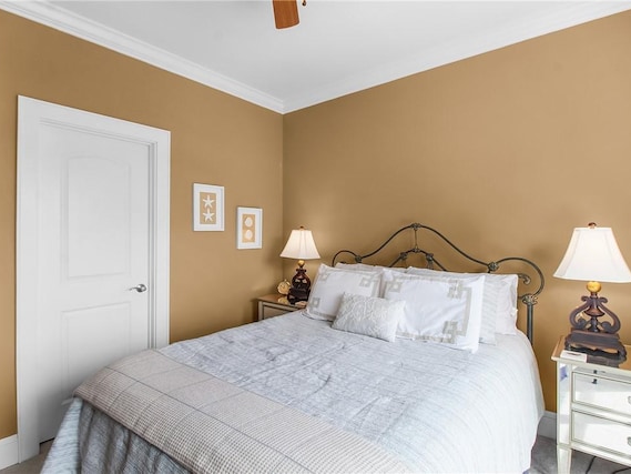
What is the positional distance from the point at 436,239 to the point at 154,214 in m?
2.19

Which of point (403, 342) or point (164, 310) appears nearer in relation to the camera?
point (403, 342)

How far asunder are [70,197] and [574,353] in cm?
313

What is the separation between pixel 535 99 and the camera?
241cm

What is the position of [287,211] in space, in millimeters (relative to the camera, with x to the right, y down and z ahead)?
(-298, -271, 3851)

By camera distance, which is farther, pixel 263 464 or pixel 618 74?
pixel 618 74

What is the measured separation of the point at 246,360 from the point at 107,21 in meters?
2.37

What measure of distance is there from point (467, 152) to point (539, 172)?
1.63 feet

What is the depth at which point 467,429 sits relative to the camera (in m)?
1.28

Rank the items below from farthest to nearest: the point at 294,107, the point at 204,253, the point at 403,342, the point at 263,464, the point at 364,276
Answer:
1. the point at 294,107
2. the point at 204,253
3. the point at 364,276
4. the point at 403,342
5. the point at 263,464

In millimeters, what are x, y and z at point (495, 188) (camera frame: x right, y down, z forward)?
(1264, -344, 2573)

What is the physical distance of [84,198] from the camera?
7.97ft

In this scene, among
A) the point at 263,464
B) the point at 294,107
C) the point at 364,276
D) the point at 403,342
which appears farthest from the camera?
the point at 294,107

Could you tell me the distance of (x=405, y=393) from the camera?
4.69ft

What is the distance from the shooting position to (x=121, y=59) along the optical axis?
2589 millimetres

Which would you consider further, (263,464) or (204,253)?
(204,253)

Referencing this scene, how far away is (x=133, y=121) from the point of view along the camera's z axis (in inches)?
105

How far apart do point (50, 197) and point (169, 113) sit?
3.57 feet

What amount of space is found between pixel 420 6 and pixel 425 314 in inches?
74.2

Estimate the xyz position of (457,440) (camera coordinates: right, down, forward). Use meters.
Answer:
(0.47, 0.67, 1.20)

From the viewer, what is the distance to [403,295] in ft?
7.53

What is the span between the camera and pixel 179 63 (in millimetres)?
2905

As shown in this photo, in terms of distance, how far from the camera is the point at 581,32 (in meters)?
2.26
